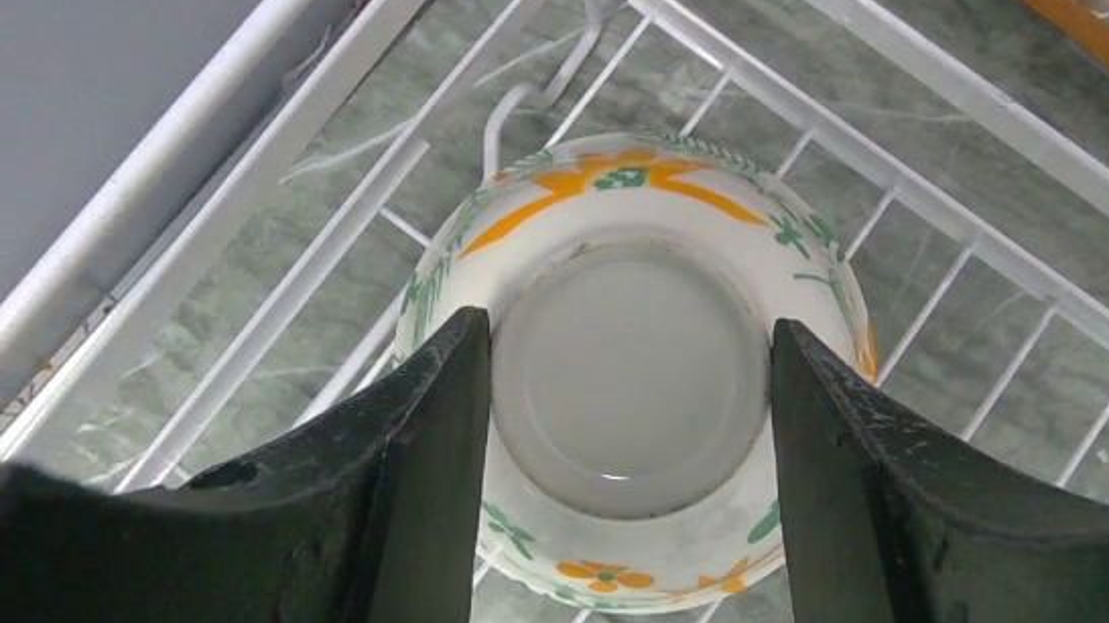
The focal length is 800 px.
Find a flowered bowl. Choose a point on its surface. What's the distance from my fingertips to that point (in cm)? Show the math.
Where the fingertips would meet: at (654, 341), depth ≈ 14.9 cm
Flowered bowl: at (634, 264), depth ≈ 14.8 cm
Ahead = object depth - fingertip depth = 14.8 - 14.9 = -0.1 cm
Right of the fingertips ≈ -0.4 cm
Down from the fingertips ≈ -1.4 cm
Total distance = √(ahead² + right² + down²) = √((-0.1)² + (-0.4)² + (-1.4)²) = 1.5 cm
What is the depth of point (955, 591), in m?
0.060
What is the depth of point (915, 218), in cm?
25.7
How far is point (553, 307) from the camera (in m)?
0.148
